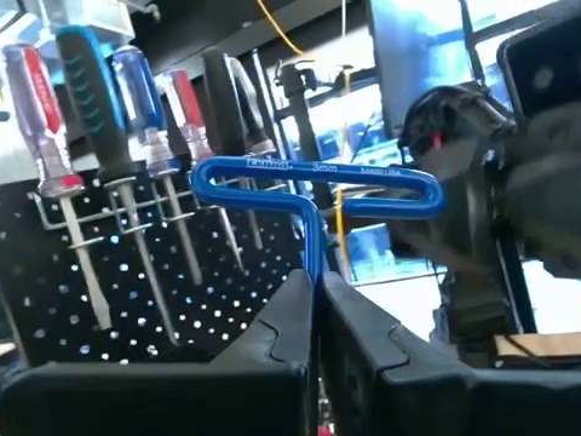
| far object the point at x=333, y=288 vs the point at x=430, y=118 | point at x=430, y=118 |
| nearer of the point at x=67, y=153 and the point at x=288, y=256 | point at x=67, y=153 |
| the point at x=67, y=153 distance from the point at x=19, y=303 (meters) | 0.116 |
| farther from viewpoint the point at x=19, y=303 vs the point at x=379, y=34 | point at x=379, y=34 |
| the point at x=573, y=105 camera distance (meters) | 0.182 |
